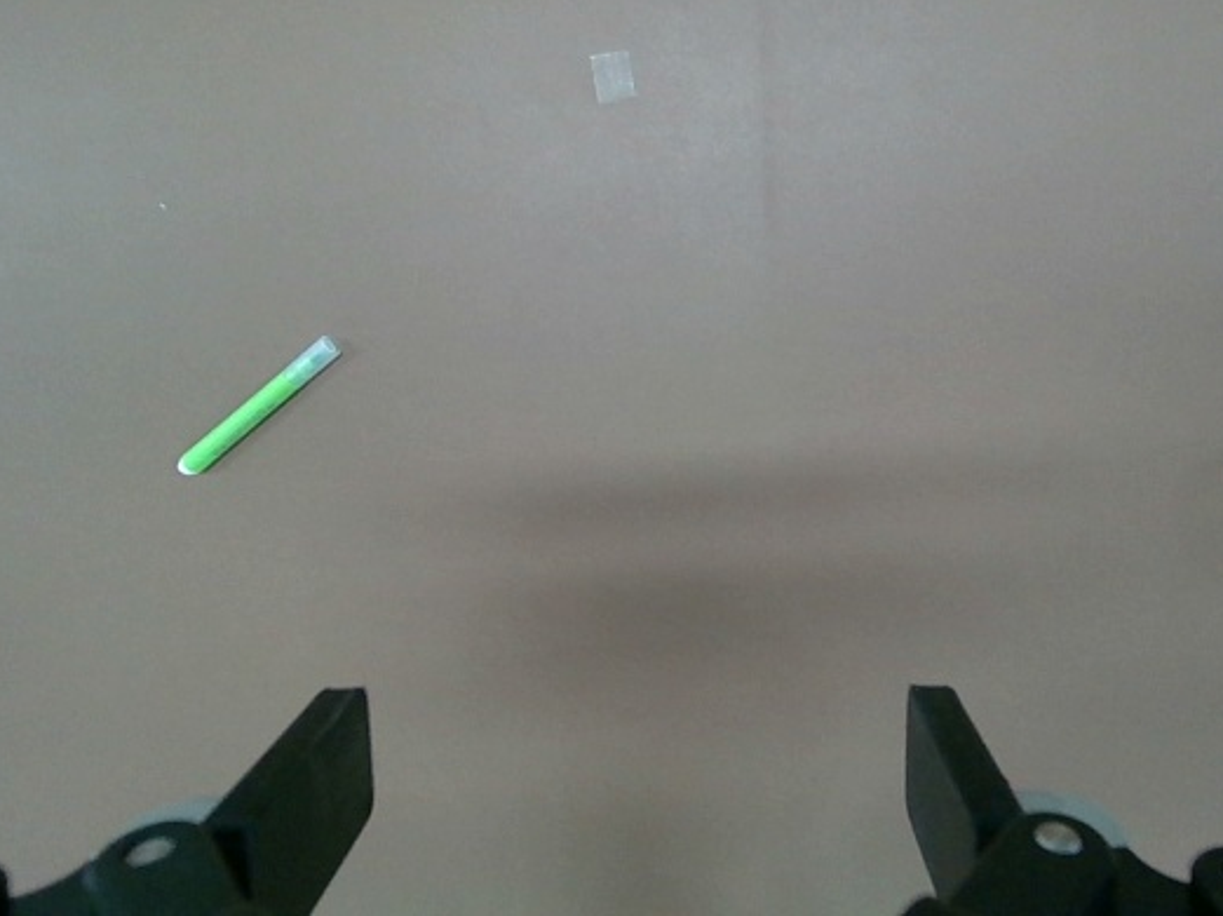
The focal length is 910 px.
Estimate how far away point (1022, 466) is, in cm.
58.5
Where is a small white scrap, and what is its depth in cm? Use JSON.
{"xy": [609, 69], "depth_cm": 56.6}
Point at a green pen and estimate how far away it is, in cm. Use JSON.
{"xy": [318, 358], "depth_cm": 58.5}
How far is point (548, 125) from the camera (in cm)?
57.1
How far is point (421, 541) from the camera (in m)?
0.603
